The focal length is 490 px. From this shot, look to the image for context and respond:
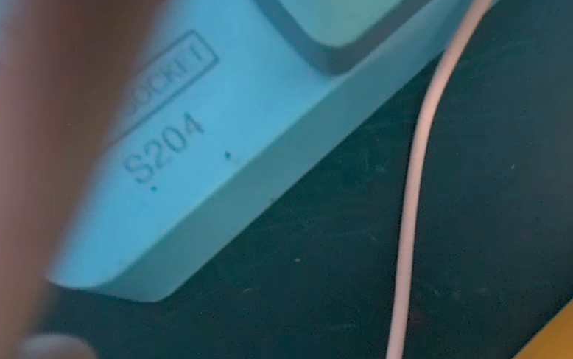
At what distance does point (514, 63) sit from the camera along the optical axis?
12.5cm

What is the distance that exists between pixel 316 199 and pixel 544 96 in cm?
6.5

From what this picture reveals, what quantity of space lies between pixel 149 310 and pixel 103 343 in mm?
12

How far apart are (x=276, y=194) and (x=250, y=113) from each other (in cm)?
2.6

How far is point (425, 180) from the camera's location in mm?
121

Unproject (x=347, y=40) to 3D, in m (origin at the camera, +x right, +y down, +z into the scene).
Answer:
(0.011, -0.021, 0.086)

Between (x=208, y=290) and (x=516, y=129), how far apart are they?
0.278ft

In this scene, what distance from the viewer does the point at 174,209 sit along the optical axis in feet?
0.317

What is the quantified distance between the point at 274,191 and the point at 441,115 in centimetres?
4.5

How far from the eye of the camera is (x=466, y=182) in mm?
120

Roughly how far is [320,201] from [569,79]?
7.3 centimetres

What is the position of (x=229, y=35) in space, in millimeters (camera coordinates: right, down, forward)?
(-9, -24, 102)

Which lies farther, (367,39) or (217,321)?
(217,321)

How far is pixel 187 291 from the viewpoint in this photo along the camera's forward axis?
0.122m

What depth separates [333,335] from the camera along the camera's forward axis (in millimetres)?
116

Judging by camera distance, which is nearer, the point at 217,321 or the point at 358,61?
the point at 358,61

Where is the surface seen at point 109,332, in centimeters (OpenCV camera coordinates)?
(-3.8, 3.3, 12.2)

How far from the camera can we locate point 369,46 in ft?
0.305

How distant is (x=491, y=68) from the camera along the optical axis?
0.411 ft

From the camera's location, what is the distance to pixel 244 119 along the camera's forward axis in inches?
3.89
